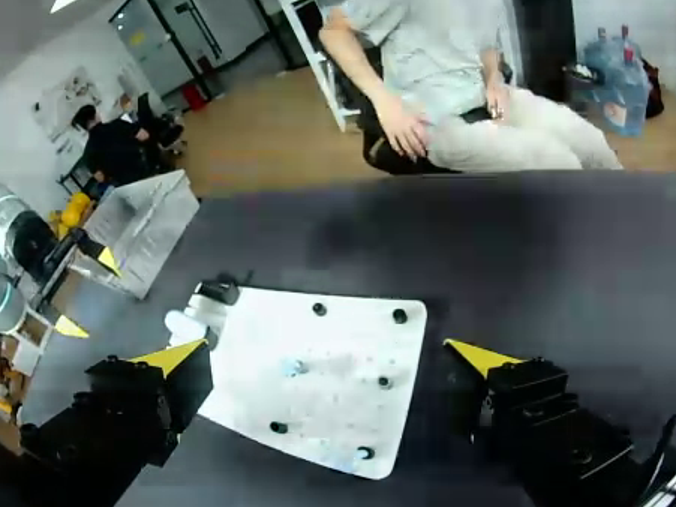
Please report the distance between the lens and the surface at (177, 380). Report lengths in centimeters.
about 7.7 centimeters
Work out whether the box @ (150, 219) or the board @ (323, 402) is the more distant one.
the box
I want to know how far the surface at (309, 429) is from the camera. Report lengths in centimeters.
about 24.0 centimeters
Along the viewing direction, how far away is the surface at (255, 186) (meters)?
about 1.949 meters
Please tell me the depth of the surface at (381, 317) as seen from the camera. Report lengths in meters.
about 0.285 meters
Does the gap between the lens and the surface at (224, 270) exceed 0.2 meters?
yep
